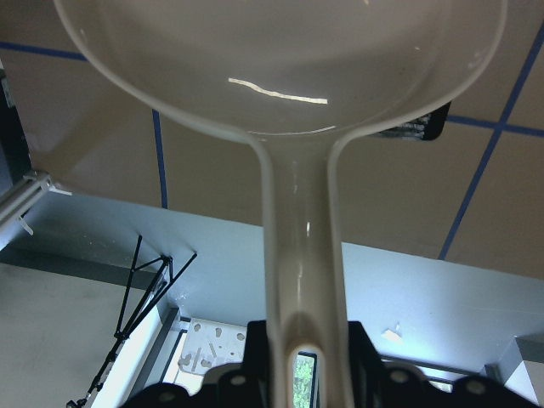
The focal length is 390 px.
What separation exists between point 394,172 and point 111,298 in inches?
63.00

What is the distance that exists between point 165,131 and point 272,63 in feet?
1.318

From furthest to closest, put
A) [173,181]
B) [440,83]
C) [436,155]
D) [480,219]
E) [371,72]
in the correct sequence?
[173,181]
[480,219]
[436,155]
[371,72]
[440,83]

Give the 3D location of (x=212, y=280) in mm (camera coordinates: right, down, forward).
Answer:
(-291, 358, 1872)

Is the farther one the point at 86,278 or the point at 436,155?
the point at 86,278

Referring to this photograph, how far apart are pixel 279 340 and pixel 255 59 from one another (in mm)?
158

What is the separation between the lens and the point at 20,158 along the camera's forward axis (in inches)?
26.28

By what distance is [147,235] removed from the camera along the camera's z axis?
5.812ft

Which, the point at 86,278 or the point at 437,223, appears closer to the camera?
the point at 437,223

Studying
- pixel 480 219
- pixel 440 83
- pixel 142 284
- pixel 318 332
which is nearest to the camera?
pixel 318 332

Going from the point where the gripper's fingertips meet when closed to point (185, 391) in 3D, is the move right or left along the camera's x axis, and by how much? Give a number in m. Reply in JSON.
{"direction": "left", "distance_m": 0.036}

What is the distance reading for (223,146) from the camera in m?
0.591

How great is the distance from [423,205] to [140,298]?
59.30 inches

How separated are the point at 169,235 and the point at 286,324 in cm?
167.0

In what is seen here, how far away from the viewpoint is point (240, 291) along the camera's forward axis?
74.29 inches

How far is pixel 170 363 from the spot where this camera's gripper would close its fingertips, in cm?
206.2

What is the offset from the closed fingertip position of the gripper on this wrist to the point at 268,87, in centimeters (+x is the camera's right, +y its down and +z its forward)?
(-1.6, -12.5, 6.7)

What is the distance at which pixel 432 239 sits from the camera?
0.621 metres

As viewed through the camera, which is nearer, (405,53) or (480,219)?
(405,53)

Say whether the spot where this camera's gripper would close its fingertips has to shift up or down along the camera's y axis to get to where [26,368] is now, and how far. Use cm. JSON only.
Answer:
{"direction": "down", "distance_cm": 60.3}

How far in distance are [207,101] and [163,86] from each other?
2.5 centimetres

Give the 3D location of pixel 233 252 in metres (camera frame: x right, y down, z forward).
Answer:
(-0.180, 0.205, 1.736)

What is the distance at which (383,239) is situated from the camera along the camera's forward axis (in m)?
0.638

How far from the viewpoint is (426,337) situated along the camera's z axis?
1.923 metres

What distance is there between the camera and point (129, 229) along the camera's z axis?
1769 mm

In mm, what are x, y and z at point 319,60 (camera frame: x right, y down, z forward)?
(26, -84, 228)

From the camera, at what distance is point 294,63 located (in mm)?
228
